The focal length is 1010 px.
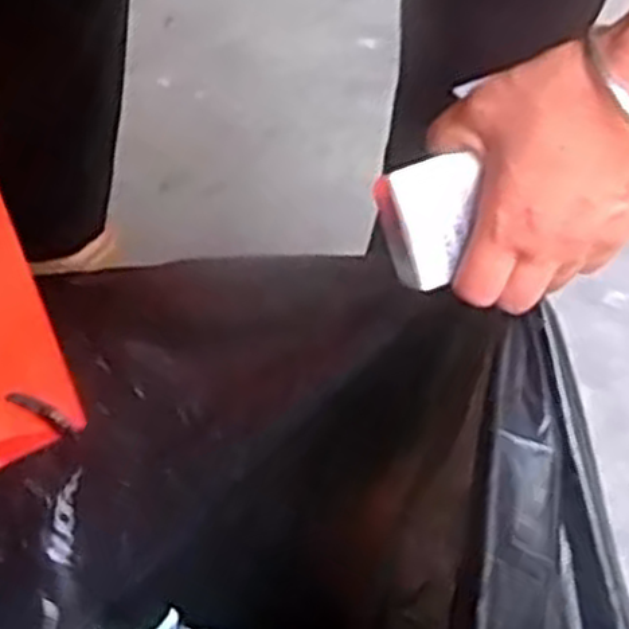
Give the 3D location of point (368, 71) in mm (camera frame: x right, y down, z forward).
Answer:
(58, -276, 1196)

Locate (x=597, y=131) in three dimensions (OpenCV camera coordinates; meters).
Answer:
(0.108, -0.071, 0.417)

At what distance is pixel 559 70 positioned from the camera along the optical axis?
0.418 meters

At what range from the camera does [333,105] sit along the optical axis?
1.176 meters

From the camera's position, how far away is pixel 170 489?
0.604 metres

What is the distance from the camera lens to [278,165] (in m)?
1.129

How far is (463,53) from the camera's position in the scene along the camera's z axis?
1.634ft

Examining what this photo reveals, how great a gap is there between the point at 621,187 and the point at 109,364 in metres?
0.309

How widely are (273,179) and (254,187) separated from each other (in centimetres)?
2.2

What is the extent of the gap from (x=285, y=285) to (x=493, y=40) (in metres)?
0.156

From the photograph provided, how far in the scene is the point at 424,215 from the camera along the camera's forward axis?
459mm

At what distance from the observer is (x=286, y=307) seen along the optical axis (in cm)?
54.2

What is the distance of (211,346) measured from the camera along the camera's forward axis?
1.863ft

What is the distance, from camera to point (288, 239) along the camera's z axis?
1.091m

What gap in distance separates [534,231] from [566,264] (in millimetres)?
29

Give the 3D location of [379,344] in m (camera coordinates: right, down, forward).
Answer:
(0.032, 0.016, 0.531)
